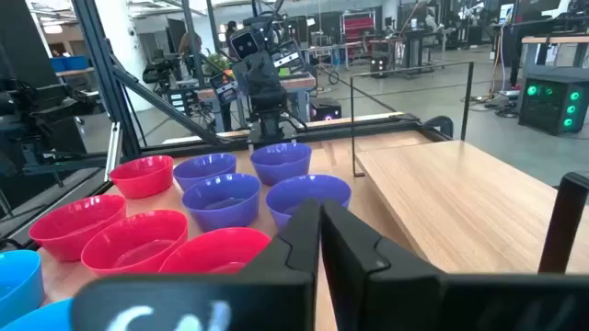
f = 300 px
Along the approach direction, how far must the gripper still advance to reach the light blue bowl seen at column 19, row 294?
around 7 inches
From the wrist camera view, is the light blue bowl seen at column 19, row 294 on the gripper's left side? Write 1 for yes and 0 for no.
1
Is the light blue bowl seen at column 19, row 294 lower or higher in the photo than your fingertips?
lower
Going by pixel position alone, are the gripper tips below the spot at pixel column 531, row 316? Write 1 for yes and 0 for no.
0
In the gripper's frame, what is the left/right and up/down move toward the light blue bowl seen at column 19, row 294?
13 inches left, then 8 inches down
